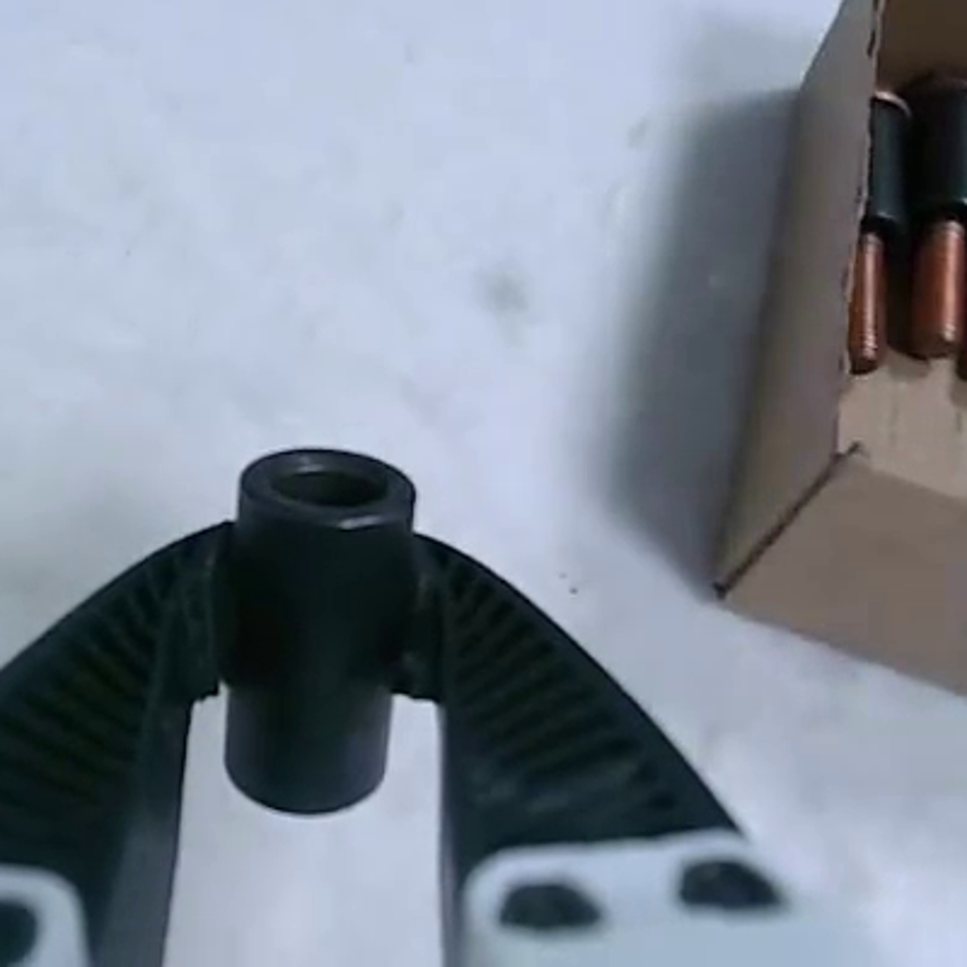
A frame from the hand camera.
1. What's farther from the viewpoint: the matte black cylindrical sleeve located at x=317, y=586 or the cardboard box located at x=907, y=525?
the cardboard box
2. Let's figure out how wide the matte black cylindrical sleeve located at x=317, y=586 is. (Unit: centimeters)
about 2.0cm
3. Can u tell how long the matte black cylindrical sleeve located at x=317, y=586 is
(Unit: centimeters)
about 4.1cm
